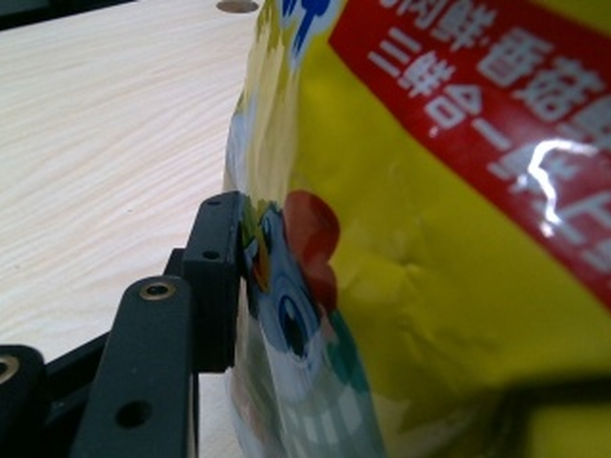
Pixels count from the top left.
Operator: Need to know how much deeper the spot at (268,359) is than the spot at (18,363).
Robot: 28 mm
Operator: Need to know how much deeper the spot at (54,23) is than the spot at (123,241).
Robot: 188 mm
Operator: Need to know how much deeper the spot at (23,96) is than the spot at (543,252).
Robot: 260 mm
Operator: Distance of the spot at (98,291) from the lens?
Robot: 193 mm
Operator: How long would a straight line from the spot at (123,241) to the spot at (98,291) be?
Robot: 33 mm
